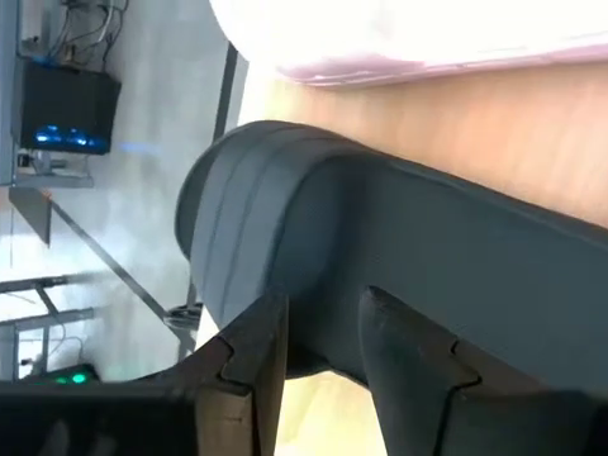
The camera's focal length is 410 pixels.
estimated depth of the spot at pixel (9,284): 9.8 feet
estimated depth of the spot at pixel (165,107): 6.9 feet
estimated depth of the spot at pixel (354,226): 0.5 feet
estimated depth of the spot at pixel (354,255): 0.5 feet
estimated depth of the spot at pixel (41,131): 7.5 feet
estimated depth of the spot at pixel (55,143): 7.7 feet
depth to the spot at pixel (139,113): 7.5 feet
